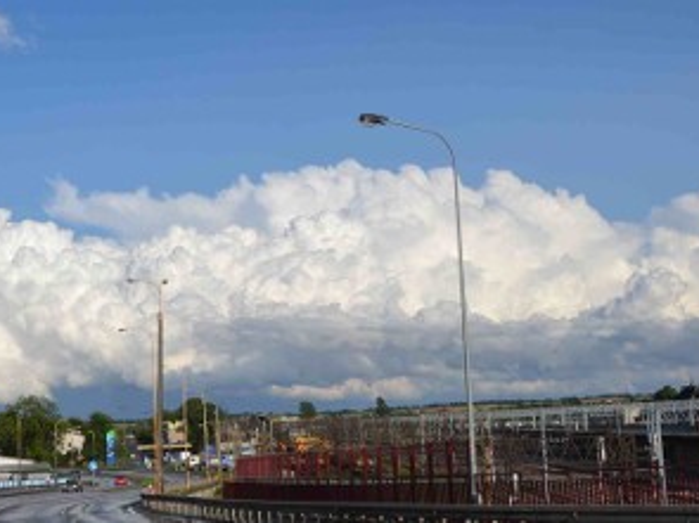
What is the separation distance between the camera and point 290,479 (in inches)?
2321

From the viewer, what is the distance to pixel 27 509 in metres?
69.8

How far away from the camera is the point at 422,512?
34435 mm

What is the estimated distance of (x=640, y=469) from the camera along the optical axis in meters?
31.5

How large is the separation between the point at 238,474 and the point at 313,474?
1333 centimetres

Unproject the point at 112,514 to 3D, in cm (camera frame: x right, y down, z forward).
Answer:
(-1051, 1125, 6098)

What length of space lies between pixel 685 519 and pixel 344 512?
14.9 m

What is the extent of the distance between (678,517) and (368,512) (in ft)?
42.7

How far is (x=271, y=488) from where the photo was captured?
59310mm

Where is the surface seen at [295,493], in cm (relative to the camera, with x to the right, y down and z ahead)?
(-219, 929, 5534)

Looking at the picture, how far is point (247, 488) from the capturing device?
210 feet

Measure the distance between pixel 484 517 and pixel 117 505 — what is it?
50.6 metres

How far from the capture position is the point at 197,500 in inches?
2227

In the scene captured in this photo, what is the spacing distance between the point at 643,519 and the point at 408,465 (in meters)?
16.1

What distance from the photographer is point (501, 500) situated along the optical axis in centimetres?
4043

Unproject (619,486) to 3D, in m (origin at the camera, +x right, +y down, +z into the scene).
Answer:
(6.30, 5.26, 32.78)

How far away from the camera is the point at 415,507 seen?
3449 cm
